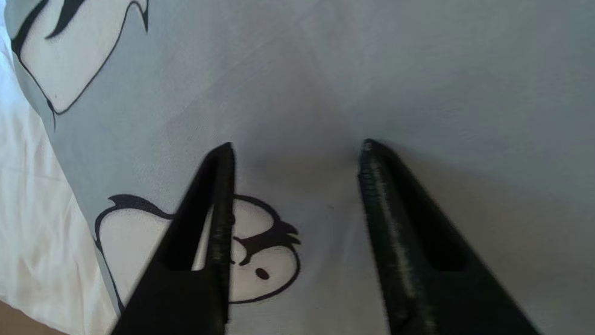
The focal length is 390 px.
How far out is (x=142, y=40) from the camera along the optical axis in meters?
0.139

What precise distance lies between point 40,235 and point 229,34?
32.6 centimetres

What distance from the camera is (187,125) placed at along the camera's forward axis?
0.445ft

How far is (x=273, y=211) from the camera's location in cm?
13.1

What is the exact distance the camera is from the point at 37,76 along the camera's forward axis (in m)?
0.199

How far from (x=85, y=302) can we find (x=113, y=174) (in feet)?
0.740

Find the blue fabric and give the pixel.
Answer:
(363, 42)

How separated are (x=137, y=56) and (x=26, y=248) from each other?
1.011ft

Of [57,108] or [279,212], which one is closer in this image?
[279,212]

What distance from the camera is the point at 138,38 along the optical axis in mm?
140

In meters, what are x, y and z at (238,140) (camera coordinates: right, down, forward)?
(-0.020, -0.009, 0.129)

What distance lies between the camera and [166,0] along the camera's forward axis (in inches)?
5.12

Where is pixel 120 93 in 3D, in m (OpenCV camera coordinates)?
(-0.072, -0.030, 0.152)

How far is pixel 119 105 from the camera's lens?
0.154 metres

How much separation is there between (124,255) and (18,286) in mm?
276

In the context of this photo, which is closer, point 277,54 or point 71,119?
point 277,54

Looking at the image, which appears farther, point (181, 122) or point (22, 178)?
point (22, 178)

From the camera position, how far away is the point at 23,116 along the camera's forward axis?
35.4cm
